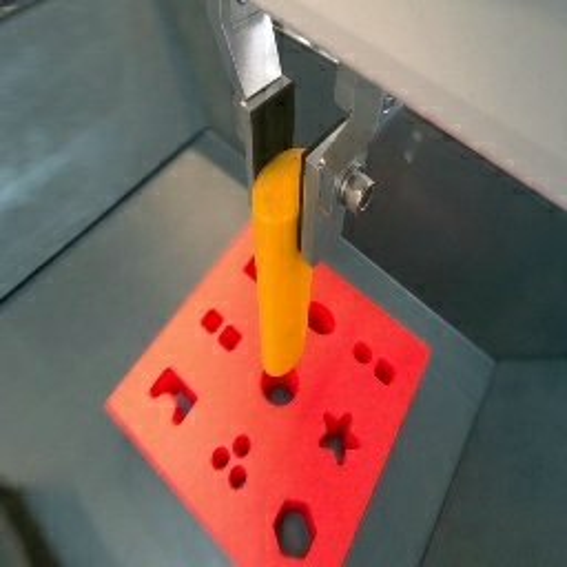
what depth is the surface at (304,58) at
I'd say 40.9 cm.
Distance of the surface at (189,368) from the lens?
It's 33.9 cm away.
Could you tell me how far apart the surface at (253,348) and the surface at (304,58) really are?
My estimate is 26.3 cm.
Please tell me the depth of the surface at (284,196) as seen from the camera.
It's about 13.7 cm away.
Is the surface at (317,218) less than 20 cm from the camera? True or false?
true
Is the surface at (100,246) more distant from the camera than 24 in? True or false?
false
